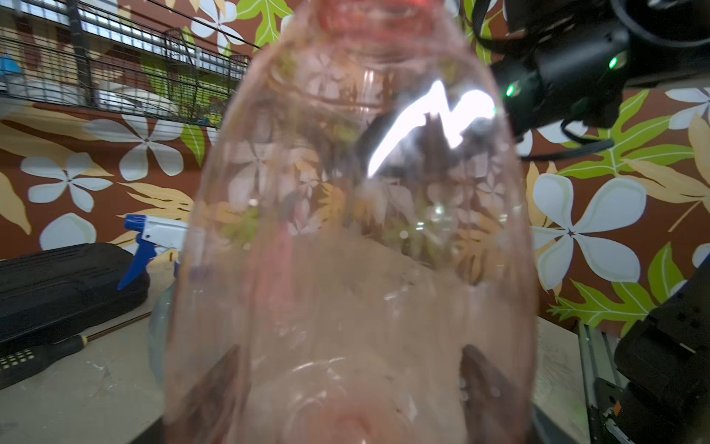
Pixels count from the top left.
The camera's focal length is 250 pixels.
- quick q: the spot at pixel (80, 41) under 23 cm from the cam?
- nope
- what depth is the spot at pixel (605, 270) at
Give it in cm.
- approx. 54 cm
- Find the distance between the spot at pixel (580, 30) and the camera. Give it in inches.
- approx. 6 in
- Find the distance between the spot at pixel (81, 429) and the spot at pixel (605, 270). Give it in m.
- approx. 0.87 m
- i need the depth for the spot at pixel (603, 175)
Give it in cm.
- approx. 52 cm
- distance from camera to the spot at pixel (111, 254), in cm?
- approx. 39 cm
